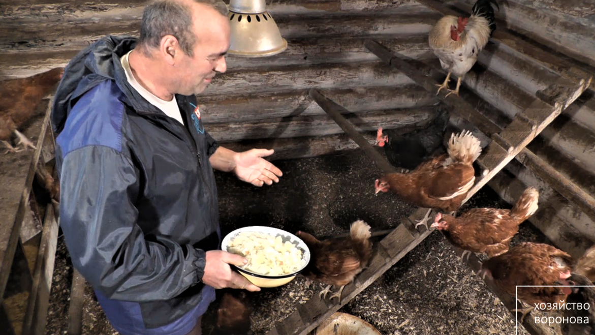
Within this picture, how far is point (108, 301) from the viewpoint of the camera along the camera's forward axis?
2.00m

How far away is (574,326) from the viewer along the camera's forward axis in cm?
176

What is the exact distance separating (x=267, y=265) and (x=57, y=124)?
1257 millimetres

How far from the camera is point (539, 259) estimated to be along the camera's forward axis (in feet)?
7.84

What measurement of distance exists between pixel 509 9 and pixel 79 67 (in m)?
4.29

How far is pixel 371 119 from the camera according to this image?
212 inches

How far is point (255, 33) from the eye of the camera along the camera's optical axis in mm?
1756

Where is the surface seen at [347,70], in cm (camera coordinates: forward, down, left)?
(486, -120, -62)

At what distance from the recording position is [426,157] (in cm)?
452

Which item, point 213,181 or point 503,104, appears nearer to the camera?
point 213,181

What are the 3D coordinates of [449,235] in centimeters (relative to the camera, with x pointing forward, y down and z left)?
(284, 49, -110)

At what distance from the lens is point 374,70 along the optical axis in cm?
498

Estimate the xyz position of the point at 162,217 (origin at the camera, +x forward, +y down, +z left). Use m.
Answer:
(1.82, 0.23, 0.63)

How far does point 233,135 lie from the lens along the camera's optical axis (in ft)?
15.8

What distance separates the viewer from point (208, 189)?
2017 millimetres

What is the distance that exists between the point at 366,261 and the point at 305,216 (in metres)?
1.64

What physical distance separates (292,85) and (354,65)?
83 cm

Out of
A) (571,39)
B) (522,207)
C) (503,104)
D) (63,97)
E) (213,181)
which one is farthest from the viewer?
(503,104)

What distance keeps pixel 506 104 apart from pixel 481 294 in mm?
2189

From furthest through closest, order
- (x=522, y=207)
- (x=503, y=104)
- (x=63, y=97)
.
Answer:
1. (x=503, y=104)
2. (x=522, y=207)
3. (x=63, y=97)

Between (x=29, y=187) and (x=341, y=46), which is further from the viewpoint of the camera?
(x=341, y=46)

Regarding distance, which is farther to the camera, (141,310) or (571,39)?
(571,39)

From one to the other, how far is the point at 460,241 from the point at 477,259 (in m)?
0.16
